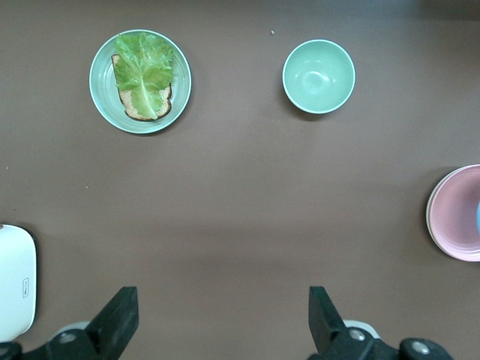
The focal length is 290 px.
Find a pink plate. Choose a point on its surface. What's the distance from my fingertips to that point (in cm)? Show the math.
Where the fingertips would meet: pixel (224, 293), depth ≈ 16.4 cm
Pink plate: pixel (457, 214), depth ≈ 59.2 cm
Forward = object depth − fingertip depth = 59.2 − 16.4 = 42.8 cm
Right of the fingertips ≈ 45.3 cm
Down from the fingertips ≈ 0.1 cm
Straight-line distance = √(forward² + right² + down²) = √(42.8² + 45.3² + 0.1²) = 62.3 cm
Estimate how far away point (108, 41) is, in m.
0.558
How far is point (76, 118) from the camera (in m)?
0.591
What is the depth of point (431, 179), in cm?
59.7
